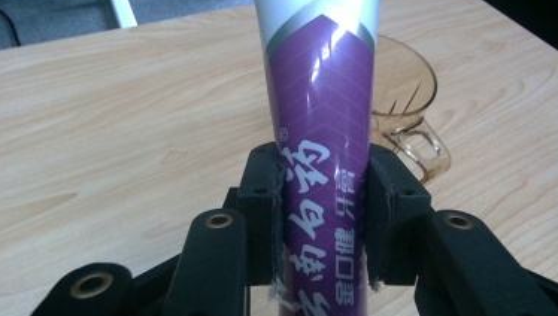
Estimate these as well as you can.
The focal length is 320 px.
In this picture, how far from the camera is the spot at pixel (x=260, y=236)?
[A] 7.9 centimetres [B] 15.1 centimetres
A
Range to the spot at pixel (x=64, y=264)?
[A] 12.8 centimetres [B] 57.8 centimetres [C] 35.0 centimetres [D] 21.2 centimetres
D
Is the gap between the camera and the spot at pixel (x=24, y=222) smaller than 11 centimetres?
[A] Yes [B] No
B
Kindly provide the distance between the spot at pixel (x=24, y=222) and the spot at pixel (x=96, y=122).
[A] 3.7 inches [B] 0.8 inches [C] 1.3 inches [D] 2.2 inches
A
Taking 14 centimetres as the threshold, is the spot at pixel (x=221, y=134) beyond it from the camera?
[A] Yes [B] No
A
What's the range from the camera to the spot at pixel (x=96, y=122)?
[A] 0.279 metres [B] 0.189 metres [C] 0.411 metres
A
